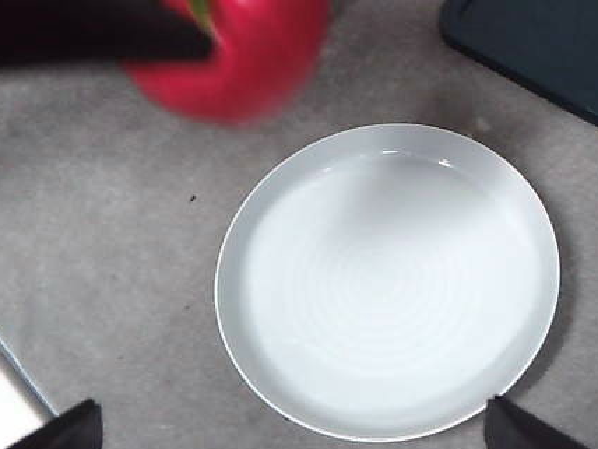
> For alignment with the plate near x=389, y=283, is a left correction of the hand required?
No.
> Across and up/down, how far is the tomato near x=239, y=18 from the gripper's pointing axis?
1.7 centimeters left, then 7.3 centimeters up.
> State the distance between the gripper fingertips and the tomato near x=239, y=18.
12.2 centimeters.
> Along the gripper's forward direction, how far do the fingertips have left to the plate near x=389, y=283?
22.0 centimeters.
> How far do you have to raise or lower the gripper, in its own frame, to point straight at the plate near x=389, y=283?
6.4 centimeters down.
